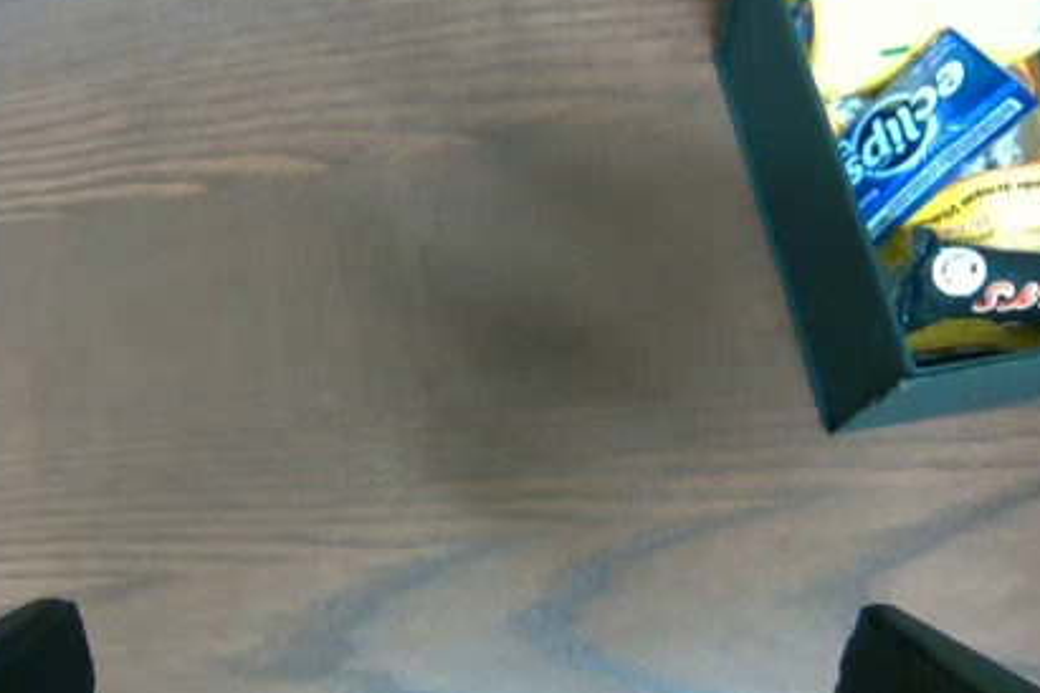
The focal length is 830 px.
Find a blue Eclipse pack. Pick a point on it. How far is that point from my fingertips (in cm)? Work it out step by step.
Where the fingertips would meet: at (449, 650), depth ≈ 9.5 cm
Blue Eclipse pack: at (952, 102), depth ≈ 29.5 cm
Ahead = object depth - fingertip depth = 29.5 - 9.5 = 20.0 cm
Right of the fingertips ≈ 18.0 cm
Down from the fingertips ≈ -12.7 cm
Total distance = √(ahead² + right² + down²) = √(20.0² + 18.0² + (-12.7)²) = 29.8 cm
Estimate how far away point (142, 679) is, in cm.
33.7
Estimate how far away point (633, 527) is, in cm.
32.3
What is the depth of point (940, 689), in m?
0.076
